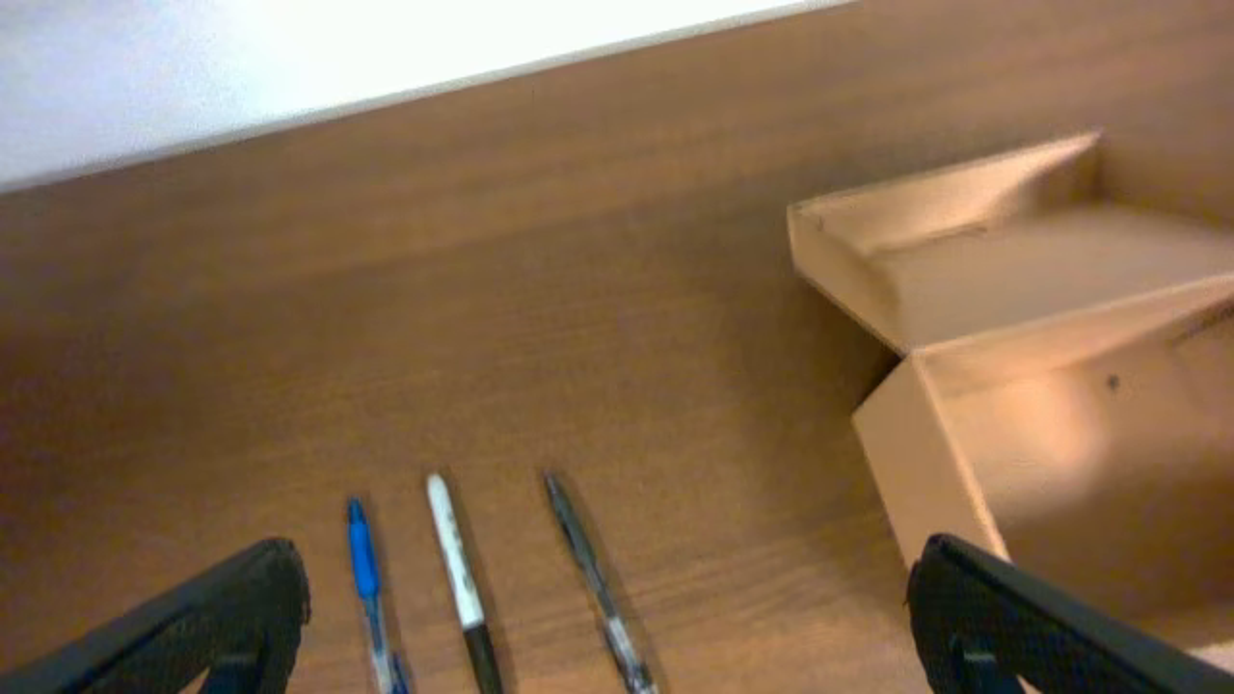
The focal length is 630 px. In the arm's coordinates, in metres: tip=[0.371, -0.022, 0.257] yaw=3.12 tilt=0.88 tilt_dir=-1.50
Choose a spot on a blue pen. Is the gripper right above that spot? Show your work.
Blue pen: pixel (361, 556)
Spot straight below the gripper: (669, 608)
Gap right in the picture ~ -0.174 m
Gap up in the picture ~ 0.026 m
Picture right, in the arm's axes = (cos(yaw), sin(yaw)) = (cos(3.12), sin(3.12)) = (-1.000, 0.022)
Picture up, in the arm's axes = (-sin(yaw), cos(yaw)) = (-0.022, -1.000)
Move = gap right * picture right + gap up * picture up = -0.174 * (-1.000, 0.022) + 0.026 * (-0.022, -1.000) = (0.173, -0.030) m
Goal = tip + move = (0.371, -0.022) + (0.173, -0.030) = (0.544, -0.052) m
Distance to move = sqrt(0.173**2 + (-0.030)**2) = 0.176 m
Lined up (within 0.02 m)? 0.176 >= 0.02, so no
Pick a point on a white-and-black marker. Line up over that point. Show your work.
White-and-black marker: pixel (469, 606)
Spot straight below the gripper: (669, 608)
Gap right in the picture ~ -0.107 m
Gap up in the picture ~ 0.001 m
Picture right, in the arm's axes = (cos(yaw), sin(yaw)) = (cos(3.12), sin(3.12)) = (-1.000, 0.022)
Picture up, in the arm's axes = (-sin(yaw), cos(yaw)) = (-0.022, -1.000)
Move = gap right * picture right + gap up * picture up = -0.107 * (-1.000, 0.022) + 0.001 * (-0.022, -1.000) = (0.107, -0.003) m
Goal = tip + move = (0.371, -0.022) + (0.107, -0.003) = (0.478, -0.025) m
Distance to move = sqrt(0.107**2 + (-0.003)**2) = 0.107 m
Lined up already (within 0.02 m)? 0.107 >= 0.02, so no
